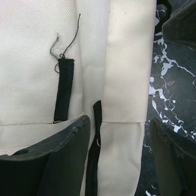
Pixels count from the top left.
Operator check: the bag at pixel (5, 61) left or right of TCP?
A. right B. left
B. left

Operator check: the black zipper at pixel (94, 155) left or right of TCP?
A. right B. left
B. left

